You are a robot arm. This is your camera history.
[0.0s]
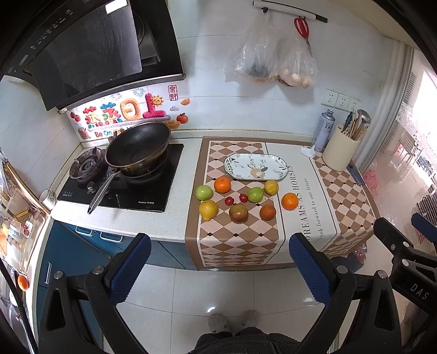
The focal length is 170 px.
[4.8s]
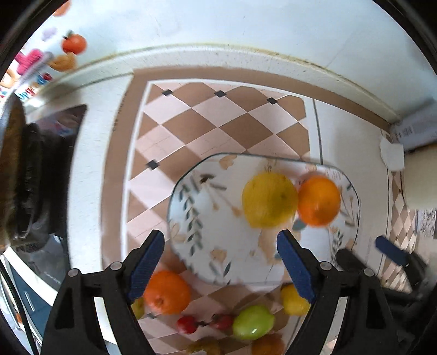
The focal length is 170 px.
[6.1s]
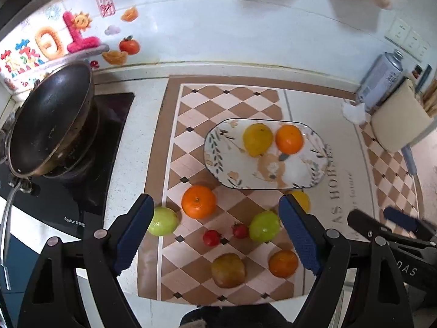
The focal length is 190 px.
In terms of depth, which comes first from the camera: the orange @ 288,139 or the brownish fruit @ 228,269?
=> the brownish fruit
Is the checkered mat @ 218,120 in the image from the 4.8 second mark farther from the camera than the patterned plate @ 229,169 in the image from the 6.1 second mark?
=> no
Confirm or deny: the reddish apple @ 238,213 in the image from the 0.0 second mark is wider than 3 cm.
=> yes
